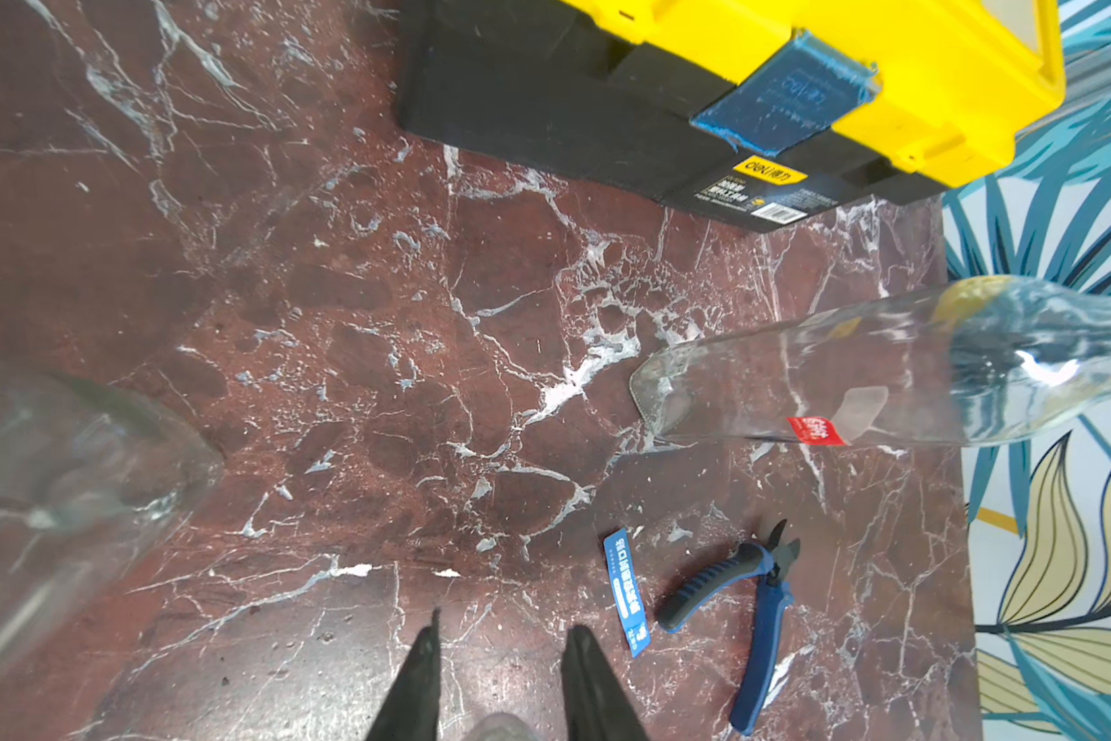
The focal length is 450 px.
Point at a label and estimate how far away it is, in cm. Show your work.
Location: (623, 581)
Edge pixels: (613, 534), (640, 651)
Apparent size = √((640 - 613)² + (651 - 534)²) = 120 px
Real size ≈ 8.0 cm
Depth = focal length · real size / apparent size = 450 · 8.0 / 120 = 30.0 cm
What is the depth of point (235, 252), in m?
0.23
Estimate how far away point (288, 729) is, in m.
0.23
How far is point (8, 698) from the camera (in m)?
0.18
